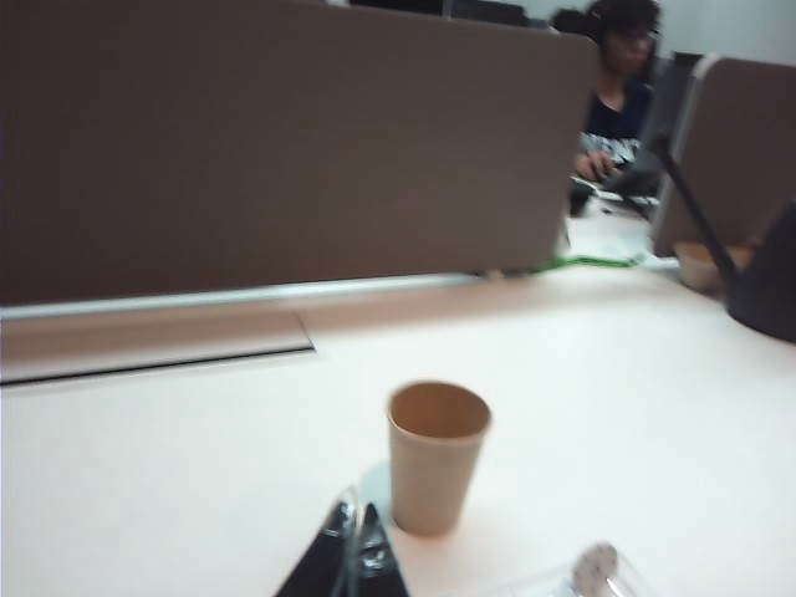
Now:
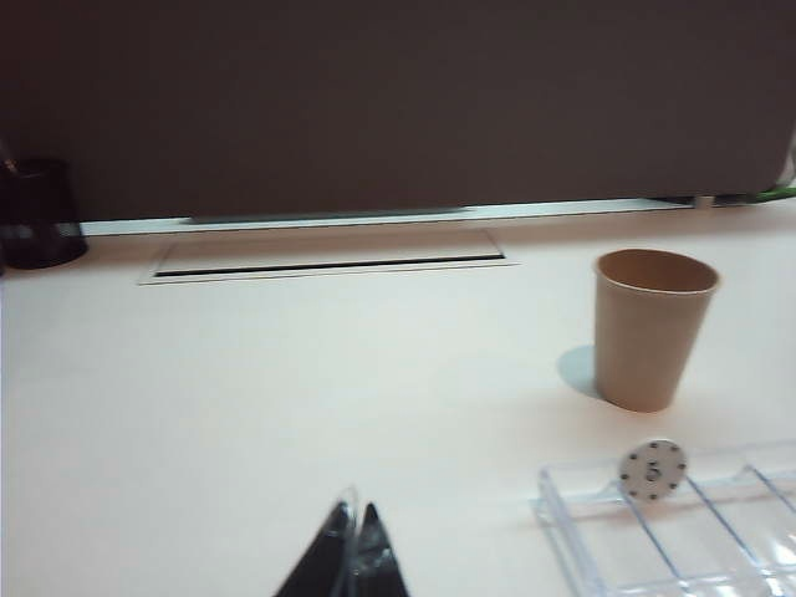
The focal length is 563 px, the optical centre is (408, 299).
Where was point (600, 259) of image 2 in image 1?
[393, 398]
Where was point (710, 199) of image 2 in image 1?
[499, 273]
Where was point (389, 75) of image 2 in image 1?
[188, 162]
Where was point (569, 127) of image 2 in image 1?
[374, 214]
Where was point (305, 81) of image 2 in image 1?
[88, 166]
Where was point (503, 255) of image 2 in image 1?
[312, 346]
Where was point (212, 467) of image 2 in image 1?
out of view
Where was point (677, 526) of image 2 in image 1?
out of view
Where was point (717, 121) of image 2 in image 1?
[502, 209]
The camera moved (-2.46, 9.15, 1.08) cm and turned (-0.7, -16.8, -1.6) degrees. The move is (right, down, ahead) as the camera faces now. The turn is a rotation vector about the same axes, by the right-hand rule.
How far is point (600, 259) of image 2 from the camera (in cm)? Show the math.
Match in image 1: (393, 398)
Lens distortion: small
Without the rotation = (393, 398) rotated by (0.7, 16.8, 1.6) degrees = (559, 396)
Shift in y = 396 - 259 = 137 px
Pixels from centre = 396 - 299 = 97 px
Depth = (focal length × move down - pixels from centre × move ahead) / shift = (563 × 9.15 - 97 × 1.08) / 137 = (5151.45 - 104.76) / 137 = 5046.69 / 137 = 36.8 cm
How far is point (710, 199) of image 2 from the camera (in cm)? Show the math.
Match in image 1: (499, 273)
Lens distortion: small
Without the rotation = (499, 273) rotated by (0.7, 16.8, 1.6) degrees = (683, 268)
Shift in y = 268 - 199 = 69 px
Pixels from centre = 268 - 299 = -31 px
Depth = (focal length × move down - pixels from centre × move ahead) / shift = (563 × 9.15 - (-31) × 1.08) / 69 = (5151.45 - (-33.48)) / 69 = 5184.93 / 69 = 75.1 cm
